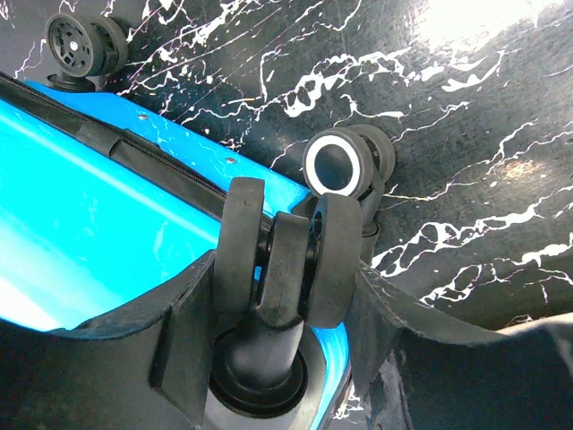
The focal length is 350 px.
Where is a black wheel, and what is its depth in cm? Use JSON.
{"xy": [337, 159], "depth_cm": 23.4}
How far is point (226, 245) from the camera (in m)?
0.118
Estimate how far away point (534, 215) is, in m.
0.251
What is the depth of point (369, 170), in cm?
23.4
